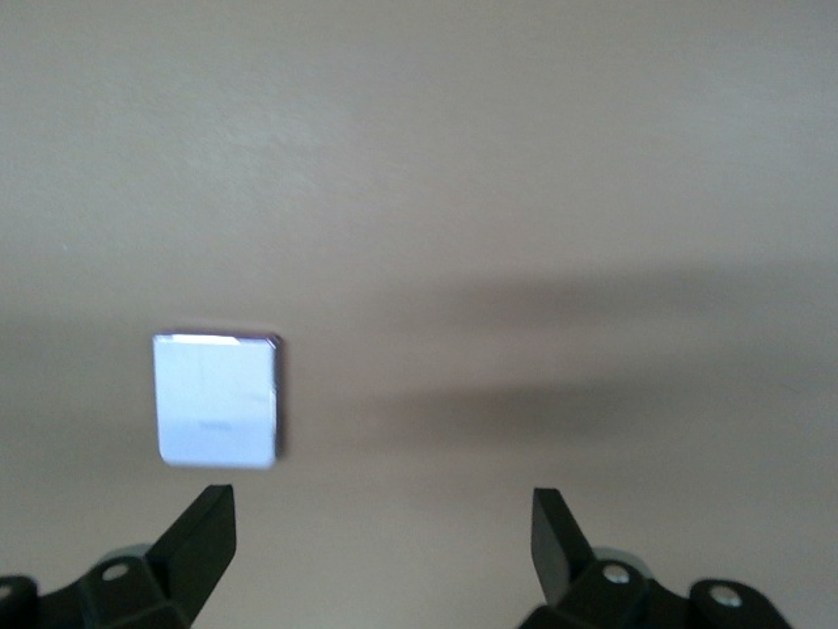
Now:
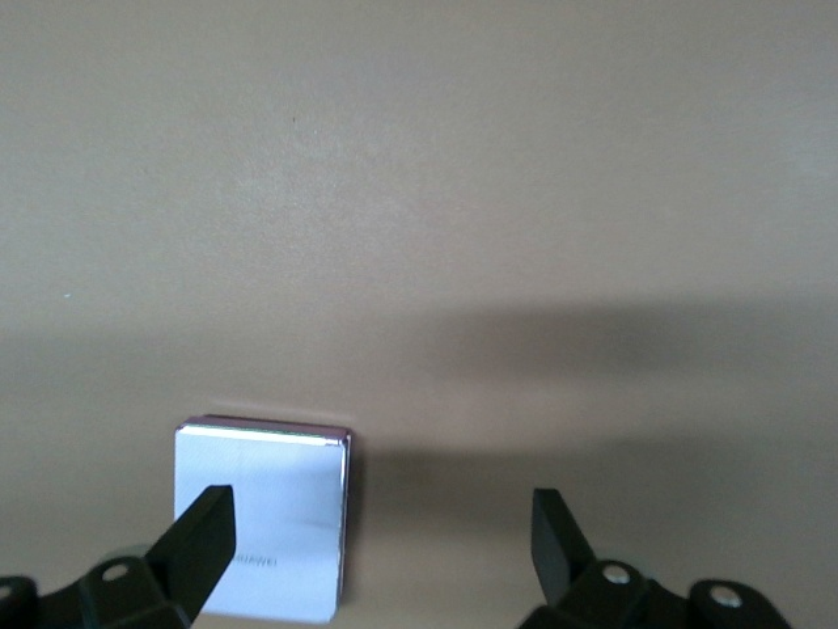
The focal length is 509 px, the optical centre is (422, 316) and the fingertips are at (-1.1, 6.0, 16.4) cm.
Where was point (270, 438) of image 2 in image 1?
[222, 343]
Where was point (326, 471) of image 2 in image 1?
[261, 361]
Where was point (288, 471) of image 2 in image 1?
[234, 362]
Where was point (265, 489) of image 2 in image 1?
[218, 376]
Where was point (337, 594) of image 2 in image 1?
[273, 447]
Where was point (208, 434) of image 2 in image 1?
[178, 341]
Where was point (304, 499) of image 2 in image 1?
[246, 381]
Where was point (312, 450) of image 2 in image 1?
[251, 348]
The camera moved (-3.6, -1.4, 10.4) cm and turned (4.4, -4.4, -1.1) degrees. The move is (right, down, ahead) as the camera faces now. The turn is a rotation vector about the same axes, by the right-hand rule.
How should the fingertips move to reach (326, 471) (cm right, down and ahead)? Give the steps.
Same point in image 1: (261, 361)
Lens distortion: small
With the camera's turn undone = (261, 361) rotated by (-4.4, 4.4, 1.1) degrees = (301, 397)
Shift in y = 397 - 471 = -74 px
Pixels from centre = 397 - 316 = 81 px
Depth = (focal length * move down - pixels from centre * move ahead) / shift = (509 * (-1.4) - 81 * 10.4) / (-74) = (-712.6 - 842.4) / (-74) = -1555 / (-74) = 21.0 cm
Right of the camera = (x - centre x) * depth / focal length = (326 - 422) * 21.0 / 509 = -4.0 cm
Down from the camera = (y - centre y) * depth / focal length = (471 - 316) * 21.0 / 509 = 6.4 cm
From the fingertips = (right, down, depth) - fingertips = (-4.0, 6.4, 21.0) - (-1.1, 6.0, 16.4) = (-2.9, 0.4, 4.6) cm
Is that point where the fingertips would close? no
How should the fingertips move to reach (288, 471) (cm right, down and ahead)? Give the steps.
Same point in image 1: (234, 362)
Lens distortion: small
With the camera's turn undone = (234, 362) rotated by (-4.4, 4.4, 1.1) degrees = (275, 397)
Shift in y = 397 - 471 = -74 px
Pixels from centre = 397 - 316 = 81 px
Depth = (focal length * move down - pixels from centre * move ahead) / shift = (509 * (-1.4) - 81 * 10.4) / (-74) = (-712.6 - 842.4) / (-74) = -1555 / (-74) = 21.0 cm
Right of the camera = (x - centre x) * depth / focal length = (288 - 422) * 21.0 / 509 = -5.5 cm
Down from the camera = (y - centre y) * depth / focal length = (471 - 316) * 21.0 / 509 = 6.4 cm
From the fingertips = (right, down, depth) - fingertips = (-5.5, 6.4, 21.0) - (-1.1, 6.0, 16.4) = (-4.4, 0.4, 4.6) cm
Is that point where the fingertips would close? no
